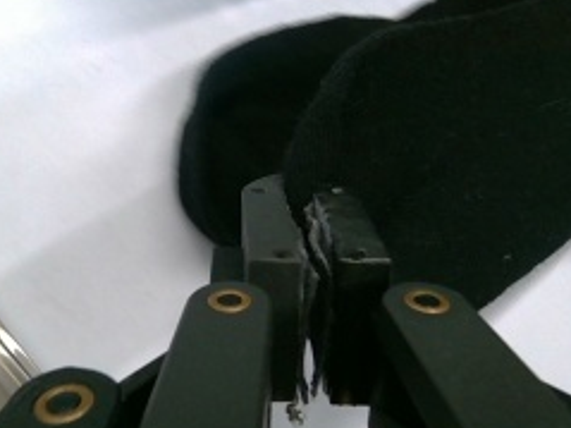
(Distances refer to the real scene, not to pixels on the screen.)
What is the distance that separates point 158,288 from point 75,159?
43 millimetres

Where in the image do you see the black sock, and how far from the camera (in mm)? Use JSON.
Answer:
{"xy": [502, 130], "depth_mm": 160}

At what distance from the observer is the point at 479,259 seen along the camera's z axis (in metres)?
0.142

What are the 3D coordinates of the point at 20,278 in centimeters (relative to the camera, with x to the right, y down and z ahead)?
(-6.2, 1.5, 11.7)

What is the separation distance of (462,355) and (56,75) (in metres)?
0.136

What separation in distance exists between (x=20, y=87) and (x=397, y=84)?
0.346 feet

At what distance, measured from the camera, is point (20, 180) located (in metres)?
0.128

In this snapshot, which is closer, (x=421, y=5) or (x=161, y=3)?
(x=161, y=3)

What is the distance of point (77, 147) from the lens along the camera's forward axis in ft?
0.458

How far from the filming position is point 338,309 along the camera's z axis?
0.079 meters

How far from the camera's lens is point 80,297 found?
12.0 cm

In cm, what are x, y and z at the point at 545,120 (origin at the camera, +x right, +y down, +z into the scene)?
(8.1, -2.9, 16.8)

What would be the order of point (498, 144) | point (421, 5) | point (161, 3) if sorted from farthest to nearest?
point (421, 5)
point (161, 3)
point (498, 144)

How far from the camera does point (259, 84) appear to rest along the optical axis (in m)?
0.152

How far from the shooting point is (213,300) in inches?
2.79

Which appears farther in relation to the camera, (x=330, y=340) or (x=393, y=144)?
(x=393, y=144)

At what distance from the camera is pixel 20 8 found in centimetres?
15.5

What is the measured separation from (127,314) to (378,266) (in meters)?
0.071
